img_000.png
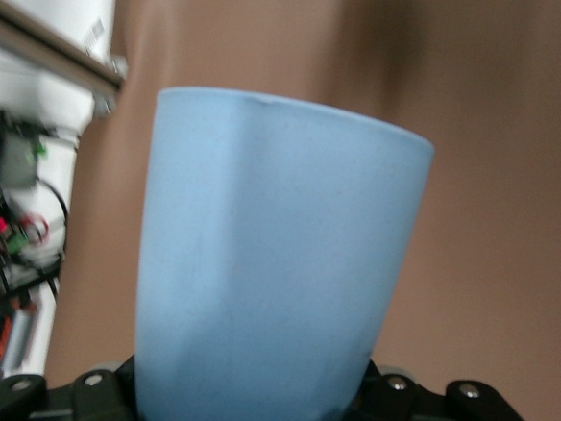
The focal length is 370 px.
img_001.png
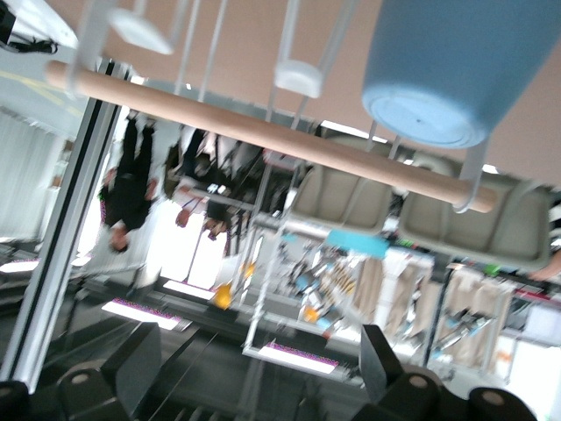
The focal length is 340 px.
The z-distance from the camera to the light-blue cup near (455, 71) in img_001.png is 11 cm.
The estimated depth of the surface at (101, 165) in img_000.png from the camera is 53 cm.
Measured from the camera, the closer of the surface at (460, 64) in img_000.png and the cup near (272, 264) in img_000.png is the cup near (272, 264) in img_000.png.
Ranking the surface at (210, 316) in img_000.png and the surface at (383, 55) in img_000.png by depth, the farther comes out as the surface at (383, 55) in img_000.png.
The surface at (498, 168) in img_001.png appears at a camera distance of 57 cm.
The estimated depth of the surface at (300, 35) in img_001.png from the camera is 36 cm.
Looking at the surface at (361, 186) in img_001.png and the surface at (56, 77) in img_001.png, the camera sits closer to the surface at (56, 77) in img_001.png.
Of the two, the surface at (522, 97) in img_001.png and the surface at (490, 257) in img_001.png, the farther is the surface at (490, 257) in img_001.png.
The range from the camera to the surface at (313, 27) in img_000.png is 47 cm.
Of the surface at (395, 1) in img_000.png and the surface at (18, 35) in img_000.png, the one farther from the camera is the surface at (395, 1) in img_000.png.
